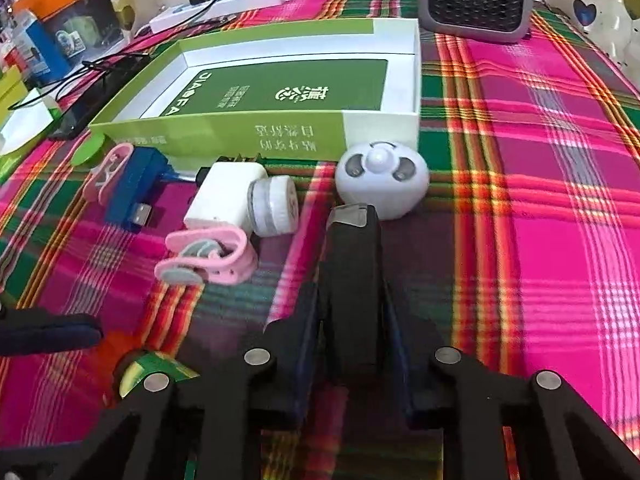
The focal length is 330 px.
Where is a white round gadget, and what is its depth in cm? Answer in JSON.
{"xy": [383, 178], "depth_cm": 15.2}
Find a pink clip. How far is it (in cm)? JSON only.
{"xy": [206, 263], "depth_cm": 13.3}
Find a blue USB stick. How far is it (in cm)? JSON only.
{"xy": [133, 192], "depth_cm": 16.5}
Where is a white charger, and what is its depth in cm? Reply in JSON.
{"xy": [223, 197], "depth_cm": 15.3}
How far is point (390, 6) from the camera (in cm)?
37.9
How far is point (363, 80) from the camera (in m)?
0.24
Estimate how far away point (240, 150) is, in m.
0.19
